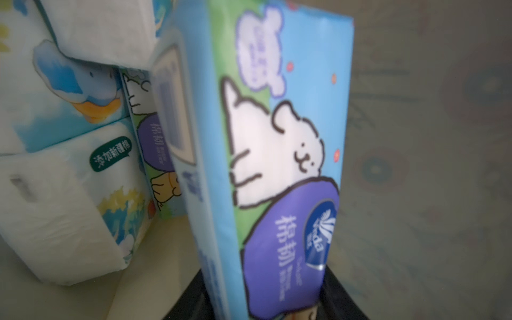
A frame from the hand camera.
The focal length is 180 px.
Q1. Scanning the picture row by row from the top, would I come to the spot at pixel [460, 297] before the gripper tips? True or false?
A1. False

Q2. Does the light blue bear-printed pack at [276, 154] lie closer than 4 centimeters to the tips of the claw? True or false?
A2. False

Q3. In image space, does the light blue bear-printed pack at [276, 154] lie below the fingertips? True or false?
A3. False

